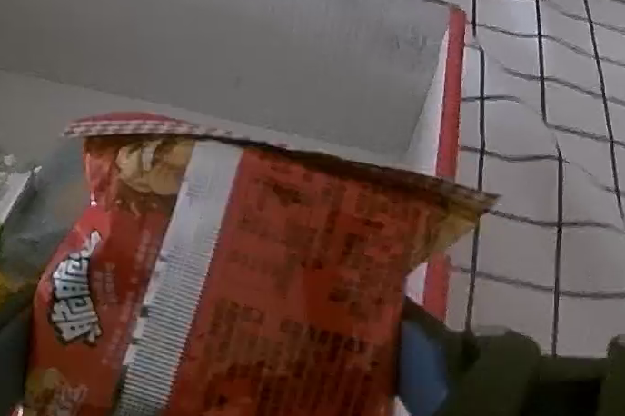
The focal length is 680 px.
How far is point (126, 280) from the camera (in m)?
0.12
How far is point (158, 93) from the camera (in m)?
0.36
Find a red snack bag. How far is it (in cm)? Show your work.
Position in the image: (215, 315)
Endpoints: (38, 289), (396, 360)
Span in pixels = √((396 − 38)² + (360 − 289)²) = 365 px
Real span ≈ 6.8 cm
Depth = focal length × real span ÷ span in pixels = 680 × 6.8 ÷ 365 = 12.7 cm
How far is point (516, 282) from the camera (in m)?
0.31
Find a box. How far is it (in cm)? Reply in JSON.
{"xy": [44, 24], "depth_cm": 34.6}
